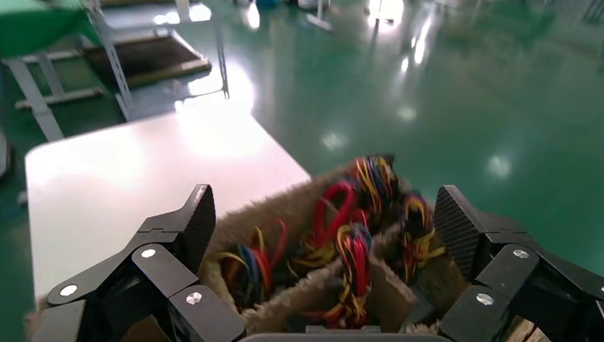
[INFO] pixel (501, 116) camera distance: 220.0 cm
[INFO] 3D distance between pixel (501, 116) and pixel (4, 248): 266.6 cm
[INFO] camera distance pixel (12, 13) minus pixel (107, 177): 19.4 cm
[INFO] pixel (519, 197) depth from viewpoint: 166.0 cm
[INFO] depth to pixel (4, 248): 123.2 cm
[INFO] pixel (360, 198) depth (from camera): 40.3 cm
